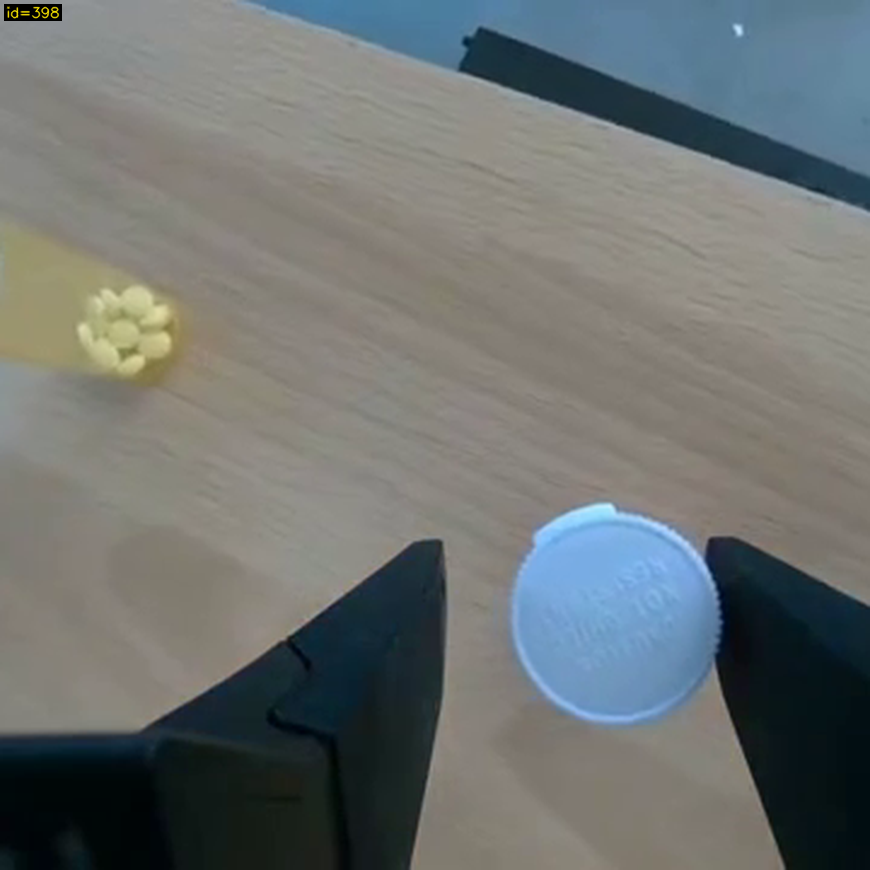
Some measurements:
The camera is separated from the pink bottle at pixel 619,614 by ten centimetres.
